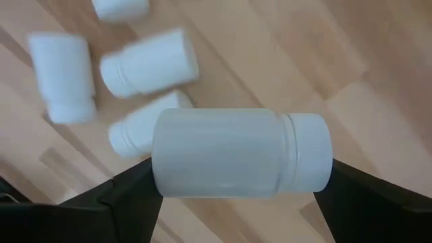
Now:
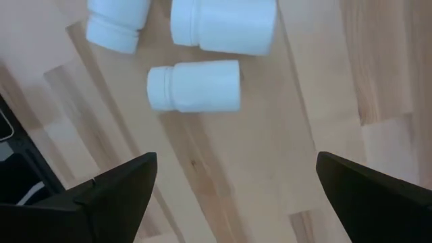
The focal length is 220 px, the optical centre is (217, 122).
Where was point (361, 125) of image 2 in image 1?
[324, 99]
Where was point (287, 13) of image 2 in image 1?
[207, 32]
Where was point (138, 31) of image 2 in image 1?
[92, 98]
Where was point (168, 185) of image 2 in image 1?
[174, 218]
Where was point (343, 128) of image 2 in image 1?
[307, 110]
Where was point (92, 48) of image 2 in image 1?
[67, 125]
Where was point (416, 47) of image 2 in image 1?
[337, 12]
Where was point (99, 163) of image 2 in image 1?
hidden
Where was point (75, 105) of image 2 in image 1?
[72, 176]
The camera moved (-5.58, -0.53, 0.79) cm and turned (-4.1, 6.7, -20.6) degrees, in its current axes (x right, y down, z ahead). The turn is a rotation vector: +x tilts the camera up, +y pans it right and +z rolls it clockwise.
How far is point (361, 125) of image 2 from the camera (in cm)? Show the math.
In image 1: (324, 99)
Lens distortion: small
Without the rotation = (324, 99) rotated by (4.1, -6.7, 20.6) degrees = (298, 118)
Disparity in x = 298 - 361 = -63 px
Pixels from centre = 298 - 217 = 81 px
Depth = (focal length * move right - pixels from centre * move ahead) / disparity = (220 * (-5.58) - 81 * 0.79) / (-63) = (-1227.6 - 63.99) / (-63) = -1291.59 / (-63) = 20.5 cm
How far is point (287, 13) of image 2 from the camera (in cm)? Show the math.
In image 1: (207, 32)
Lens distortion: small
Without the rotation = (207, 32) rotated by (4.1, -6.7, 20.6) degrees = (217, 11)
Disparity in x = 217 - 287 = -70 px
Pixels from centre = 217 - 217 = 0 px
Depth = (focal length * move right - pixels from centre * move ahead) / disparity = (220 * (-5.58) - 0 * 0.79) / (-70) = (-1227.6 - 0) / (-70) = -1227.6 / (-70) = 17.5 cm
